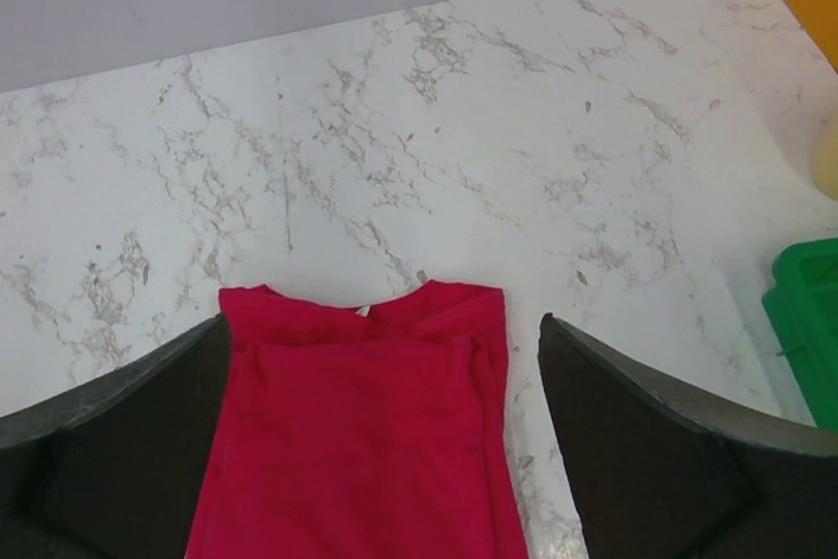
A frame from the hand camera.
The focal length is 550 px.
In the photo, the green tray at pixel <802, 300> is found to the right of the gripper.
